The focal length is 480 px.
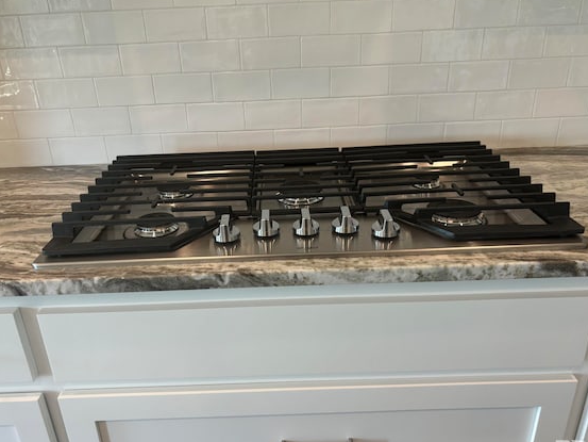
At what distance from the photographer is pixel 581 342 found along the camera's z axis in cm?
82

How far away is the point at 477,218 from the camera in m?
0.89

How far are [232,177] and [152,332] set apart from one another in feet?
1.39

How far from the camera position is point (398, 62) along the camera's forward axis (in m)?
1.25

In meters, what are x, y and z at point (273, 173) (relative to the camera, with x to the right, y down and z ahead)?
(-0.05, -0.11, 1.15)

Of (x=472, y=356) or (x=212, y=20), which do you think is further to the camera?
(x=212, y=20)

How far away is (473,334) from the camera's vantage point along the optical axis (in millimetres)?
811

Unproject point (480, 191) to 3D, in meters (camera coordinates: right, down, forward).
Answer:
(0.37, -0.06, 0.96)

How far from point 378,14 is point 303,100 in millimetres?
274

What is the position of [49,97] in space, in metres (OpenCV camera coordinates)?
(-0.63, -0.32, 1.25)

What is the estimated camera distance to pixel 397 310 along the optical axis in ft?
2.59

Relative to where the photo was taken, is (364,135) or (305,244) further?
(364,135)

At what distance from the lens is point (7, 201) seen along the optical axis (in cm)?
108

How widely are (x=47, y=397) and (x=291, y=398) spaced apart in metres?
0.44

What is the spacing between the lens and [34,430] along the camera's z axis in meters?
0.86

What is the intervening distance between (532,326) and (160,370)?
24.9 inches

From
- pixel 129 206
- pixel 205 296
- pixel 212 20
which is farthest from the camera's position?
pixel 212 20

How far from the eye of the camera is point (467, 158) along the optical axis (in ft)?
3.82

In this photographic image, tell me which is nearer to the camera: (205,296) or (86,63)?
(205,296)

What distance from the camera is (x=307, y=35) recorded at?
1.22 metres

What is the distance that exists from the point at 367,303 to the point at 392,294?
4 centimetres

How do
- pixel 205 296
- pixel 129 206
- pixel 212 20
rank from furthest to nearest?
pixel 212 20 > pixel 129 206 > pixel 205 296

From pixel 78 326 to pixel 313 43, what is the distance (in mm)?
859
